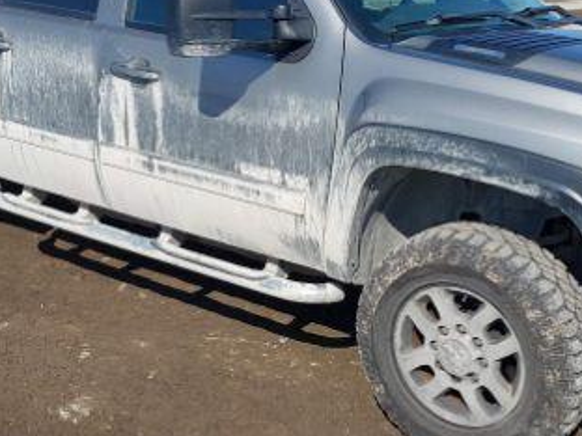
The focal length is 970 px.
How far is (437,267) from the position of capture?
10.9 feet

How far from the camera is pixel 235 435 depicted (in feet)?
12.0

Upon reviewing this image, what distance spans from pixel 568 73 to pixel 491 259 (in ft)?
2.19

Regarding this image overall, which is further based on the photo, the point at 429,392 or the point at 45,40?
the point at 45,40

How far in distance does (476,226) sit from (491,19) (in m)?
1.05

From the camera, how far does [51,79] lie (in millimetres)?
4378

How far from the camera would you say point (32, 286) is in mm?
5054

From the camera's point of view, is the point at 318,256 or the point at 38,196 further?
the point at 38,196

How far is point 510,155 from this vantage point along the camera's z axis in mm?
3073

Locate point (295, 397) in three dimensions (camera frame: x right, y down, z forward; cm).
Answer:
(2, 72, 393)

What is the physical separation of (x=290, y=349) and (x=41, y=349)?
1.09m

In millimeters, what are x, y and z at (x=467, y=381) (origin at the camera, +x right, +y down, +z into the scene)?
(618, 571, 3404)

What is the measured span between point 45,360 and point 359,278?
1452 mm

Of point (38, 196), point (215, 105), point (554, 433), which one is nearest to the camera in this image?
point (554, 433)

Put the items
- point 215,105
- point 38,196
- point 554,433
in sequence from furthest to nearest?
1. point 38,196
2. point 215,105
3. point 554,433

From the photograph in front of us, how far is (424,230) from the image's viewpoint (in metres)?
3.76

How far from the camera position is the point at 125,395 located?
3.93 metres

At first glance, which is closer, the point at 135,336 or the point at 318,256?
the point at 318,256

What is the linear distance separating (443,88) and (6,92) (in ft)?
7.55

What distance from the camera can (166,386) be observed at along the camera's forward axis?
401 cm

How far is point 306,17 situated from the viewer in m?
3.58

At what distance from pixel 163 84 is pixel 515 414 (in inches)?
74.7

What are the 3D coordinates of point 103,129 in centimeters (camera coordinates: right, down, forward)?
(-81, -39, 424)
